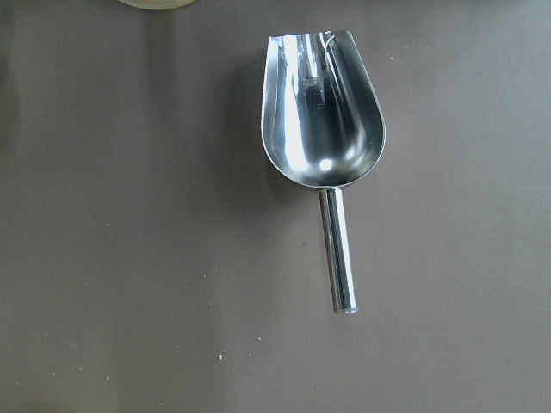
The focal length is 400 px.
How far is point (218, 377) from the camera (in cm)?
34.2
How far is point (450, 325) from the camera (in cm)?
34.9
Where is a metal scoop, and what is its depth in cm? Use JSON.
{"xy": [323, 120], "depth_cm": 32.8}
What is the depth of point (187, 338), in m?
0.34
